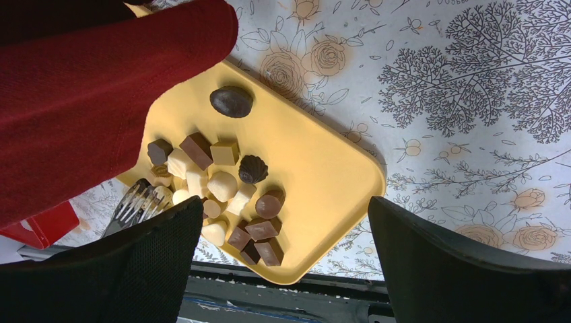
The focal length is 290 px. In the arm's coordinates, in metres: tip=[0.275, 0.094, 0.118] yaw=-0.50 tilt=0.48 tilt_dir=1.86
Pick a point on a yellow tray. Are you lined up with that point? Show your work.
Yellow tray: pixel (328, 174)
Going straight down, the gripper lands at: (336, 119)
Error right in the picture ~ -0.003 m
Error up in the picture ~ -0.053 m
Picture right, in the arm's axes = (cos(yaw), sin(yaw)) = (cos(-0.50), sin(-0.50)) = (0.878, -0.479)
Picture up, in the arm's axes = (-sin(yaw), cos(yaw)) = (0.479, 0.878)
Move = error right * picture right + error up * picture up = -0.003 * (0.878, -0.479) + (-0.053) * (0.479, 0.878) = (-0.028, -0.045) m
New position = tip + move = (0.275, 0.094) + (-0.028, -0.045) = (0.247, 0.049) m
Length of the move = sqrt((-0.028)**2 + (-0.045)**2) = 0.053 m
Lined up (within 0.02 m)? 0.053 >= 0.02, so no
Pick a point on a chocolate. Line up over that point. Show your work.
Chocolate: pixel (231, 99)
Going straight down, the gripper lands at: (336, 119)
Error right in the picture ~ -0.084 m
Error up in the picture ~ 0.016 m
Picture right, in the arm's axes = (cos(yaw), sin(yaw)) = (cos(-0.50), sin(-0.50)) = (0.878, -0.479)
Picture up, in the arm's axes = (-sin(yaw), cos(yaw)) = (0.479, 0.878)
Move = error right * picture right + error up * picture up = -0.084 * (0.878, -0.479) + 0.016 * (0.479, 0.878) = (-0.066, 0.054) m
New position = tip + move = (0.275, 0.094) + (-0.066, 0.054) = (0.209, 0.148) m
Length of the move = sqrt((-0.066)**2 + 0.054**2) = 0.085 m
Lined up to begin with (within 0.02 m)? 0.085 >= 0.02, so no
